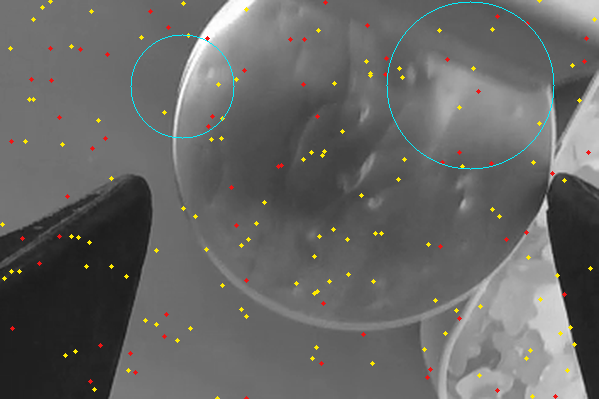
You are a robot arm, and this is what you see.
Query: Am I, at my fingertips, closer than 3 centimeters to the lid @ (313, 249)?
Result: yes
